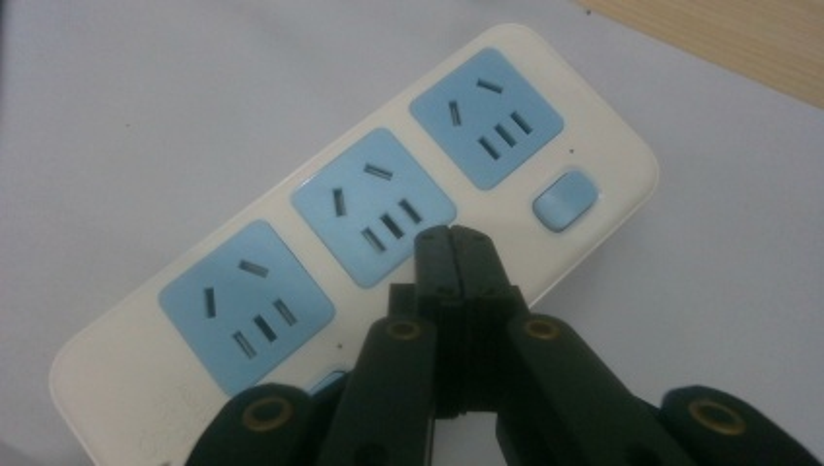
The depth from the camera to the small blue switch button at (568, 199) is 11.7 centimetres.
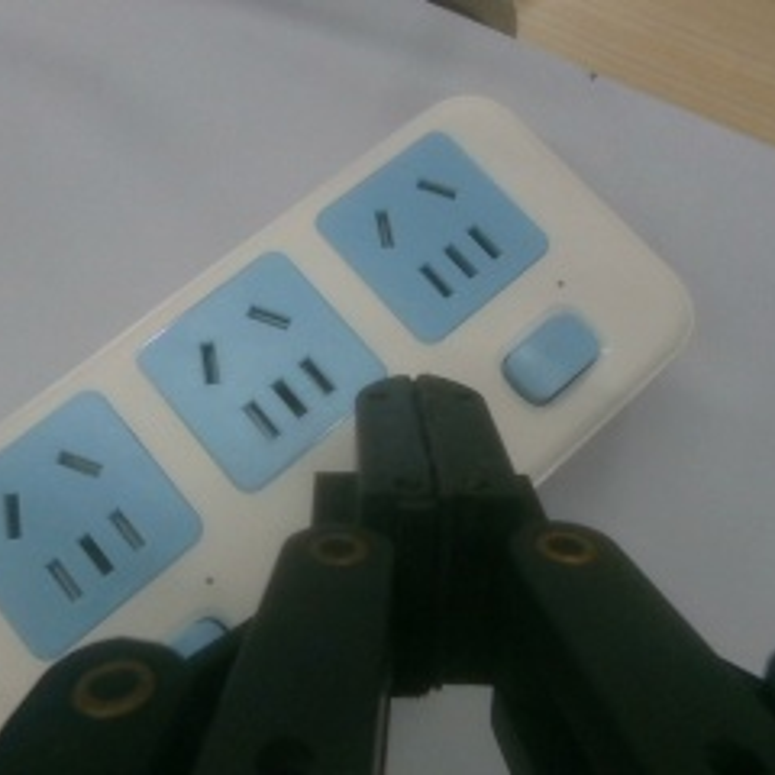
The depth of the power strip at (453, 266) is 13.4 centimetres.
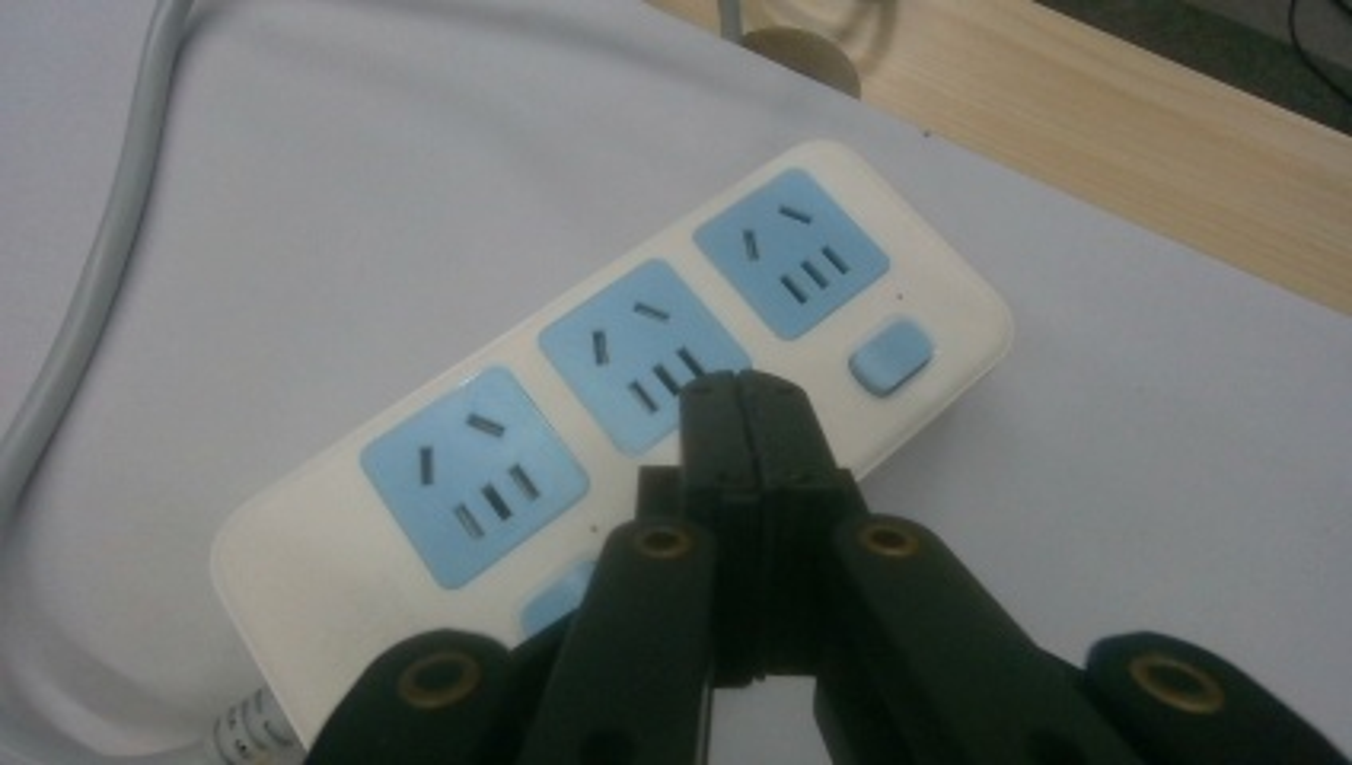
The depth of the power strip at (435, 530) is 13.2 centimetres.
